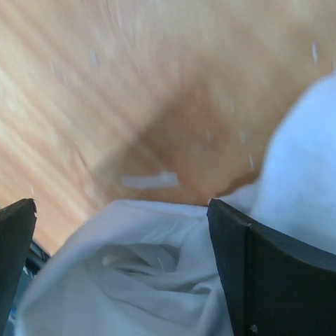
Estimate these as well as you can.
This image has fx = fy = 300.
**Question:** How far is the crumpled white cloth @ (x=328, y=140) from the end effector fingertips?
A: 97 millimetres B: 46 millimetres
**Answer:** A

